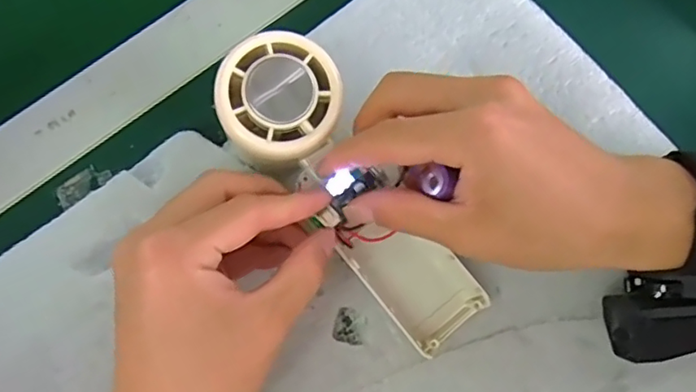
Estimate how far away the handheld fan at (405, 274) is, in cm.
26.2
